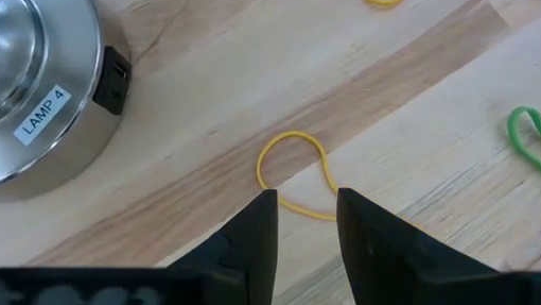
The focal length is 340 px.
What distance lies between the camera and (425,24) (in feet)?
0.615

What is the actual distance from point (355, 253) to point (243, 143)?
101mm

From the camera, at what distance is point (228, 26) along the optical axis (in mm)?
190

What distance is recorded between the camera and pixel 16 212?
6.85 inches

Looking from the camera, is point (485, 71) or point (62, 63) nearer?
point (62, 63)

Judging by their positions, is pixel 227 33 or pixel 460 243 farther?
pixel 227 33

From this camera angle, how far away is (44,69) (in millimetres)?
150

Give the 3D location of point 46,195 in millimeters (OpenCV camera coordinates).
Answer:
(-113, 21, 175)

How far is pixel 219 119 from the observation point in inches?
7.10

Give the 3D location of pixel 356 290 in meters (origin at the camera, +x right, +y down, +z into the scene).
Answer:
(0.022, 0.036, 0.089)

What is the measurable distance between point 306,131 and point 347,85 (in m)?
0.034

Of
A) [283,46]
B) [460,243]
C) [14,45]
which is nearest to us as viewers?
[14,45]

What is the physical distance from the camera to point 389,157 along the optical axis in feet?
0.571

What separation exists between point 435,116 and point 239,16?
120 millimetres

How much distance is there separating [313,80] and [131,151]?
102 mm

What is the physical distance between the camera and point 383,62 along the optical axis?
0.184m

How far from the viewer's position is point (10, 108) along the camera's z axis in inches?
5.79

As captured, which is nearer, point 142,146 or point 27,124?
point 27,124

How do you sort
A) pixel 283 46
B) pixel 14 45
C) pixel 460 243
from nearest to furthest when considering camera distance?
pixel 14 45
pixel 460 243
pixel 283 46

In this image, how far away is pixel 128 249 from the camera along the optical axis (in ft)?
0.555

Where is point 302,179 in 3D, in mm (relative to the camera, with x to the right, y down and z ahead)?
(16, 13, 173)

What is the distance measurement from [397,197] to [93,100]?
151 mm

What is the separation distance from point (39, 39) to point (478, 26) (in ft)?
0.729
